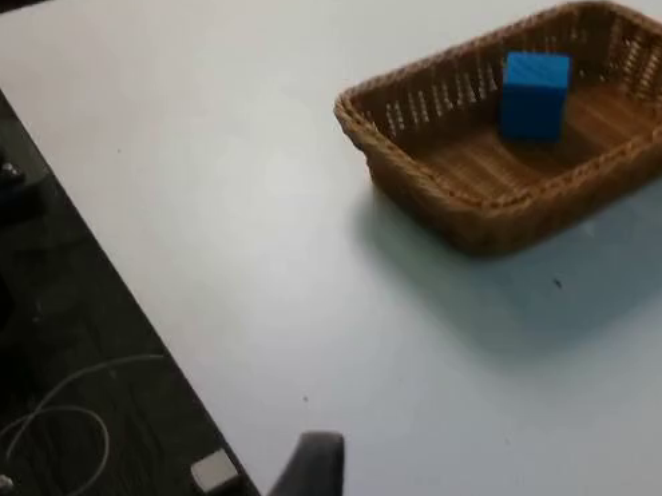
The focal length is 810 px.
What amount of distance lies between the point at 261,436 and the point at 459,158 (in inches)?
11.63

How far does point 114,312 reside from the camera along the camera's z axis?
5.165 feet

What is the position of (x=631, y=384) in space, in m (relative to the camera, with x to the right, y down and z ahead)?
(0.184, 0.083, 0.491)

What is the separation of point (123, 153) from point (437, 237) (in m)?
0.278

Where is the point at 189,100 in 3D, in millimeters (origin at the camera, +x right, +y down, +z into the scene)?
(-127, -133, 747)

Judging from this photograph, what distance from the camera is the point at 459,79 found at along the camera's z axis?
678 mm

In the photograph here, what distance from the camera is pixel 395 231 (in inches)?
23.80

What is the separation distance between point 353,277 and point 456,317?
0.261ft

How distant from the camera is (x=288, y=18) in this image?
2.817 feet

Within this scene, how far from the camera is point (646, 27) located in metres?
0.692

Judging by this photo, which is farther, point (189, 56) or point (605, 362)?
point (189, 56)

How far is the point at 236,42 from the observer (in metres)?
0.825

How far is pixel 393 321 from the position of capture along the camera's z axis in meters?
0.538

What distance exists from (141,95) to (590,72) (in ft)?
1.339

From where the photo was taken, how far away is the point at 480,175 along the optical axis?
25.14 inches

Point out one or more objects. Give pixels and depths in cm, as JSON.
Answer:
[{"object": "basket", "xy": [405, 170], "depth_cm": 55.4}]

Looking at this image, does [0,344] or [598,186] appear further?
[0,344]

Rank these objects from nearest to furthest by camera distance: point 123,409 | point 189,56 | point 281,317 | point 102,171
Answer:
point 281,317 → point 102,171 → point 189,56 → point 123,409
